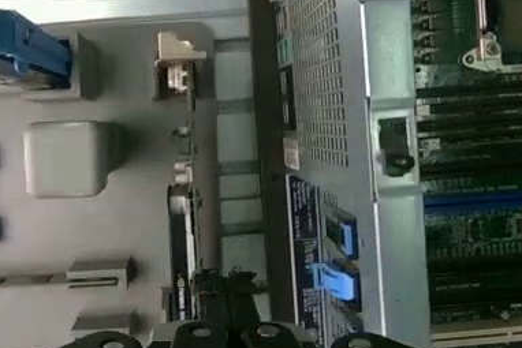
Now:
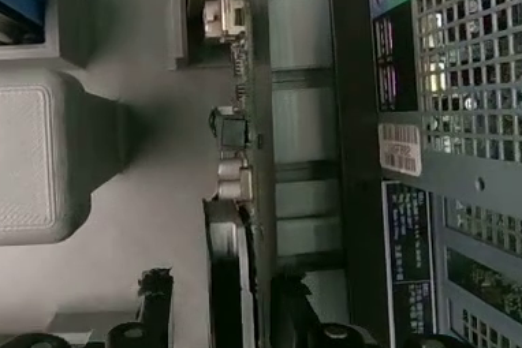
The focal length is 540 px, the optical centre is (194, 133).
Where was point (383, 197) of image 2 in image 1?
[287, 184]
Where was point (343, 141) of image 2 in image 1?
[261, 148]
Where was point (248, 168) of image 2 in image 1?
[189, 165]
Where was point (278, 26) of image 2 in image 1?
[220, 72]
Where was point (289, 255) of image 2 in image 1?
[229, 224]
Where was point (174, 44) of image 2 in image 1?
[150, 88]
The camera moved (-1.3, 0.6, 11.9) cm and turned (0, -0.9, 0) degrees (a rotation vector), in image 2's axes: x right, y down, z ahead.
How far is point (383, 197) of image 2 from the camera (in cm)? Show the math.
In image 1: (287, 184)
Lens distortion: small
Corrected for the turn = (287, 184) rotated by (0, 0.9, 0) degrees = (296, 184)
Disparity in x = 296 - 383 = -87 px
Pixels from centre = 296 - 194 = 102 px
Depth = (focal length × move right - pixels from centre × move ahead) / disparity = (540 × (-1.3) - 102 × 11.9) / (-87) = (-702 - 1213.8) / (-87) = -1915.8 / (-87) = 22.0 cm
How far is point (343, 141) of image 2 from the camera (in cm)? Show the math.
In image 1: (261, 148)
Lens distortion: small
Corrected for the turn = (261, 148) rotated by (0, 0.9, 0) degrees = (270, 148)
Disparity in x = 270 - 343 = -73 px
Pixels from centre = 270 - 194 = 76 px
Depth = (focal length × move right - pixels from centre × move ahead) / disparity = (540 × (-1.3) - 76 × 11.9) / (-73) = (-702 - 904.4) / (-73) = -1606.4 / (-73) = 22.0 cm
